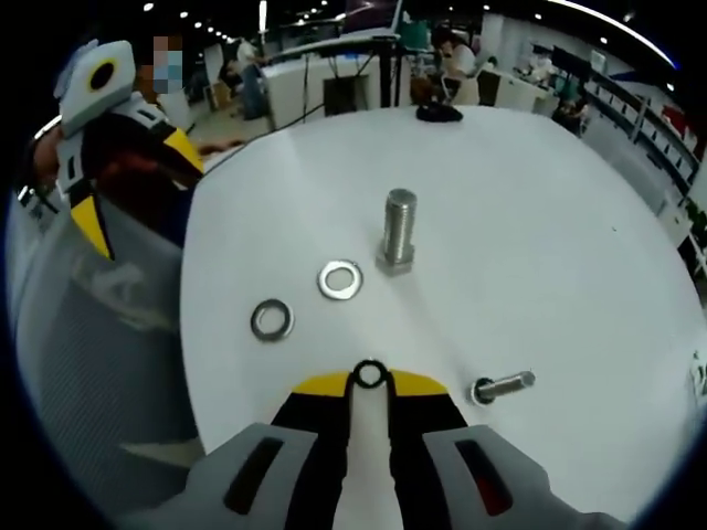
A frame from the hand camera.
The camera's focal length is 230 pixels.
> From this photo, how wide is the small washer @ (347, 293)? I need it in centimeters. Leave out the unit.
3.4
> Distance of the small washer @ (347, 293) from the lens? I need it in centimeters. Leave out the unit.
17.6
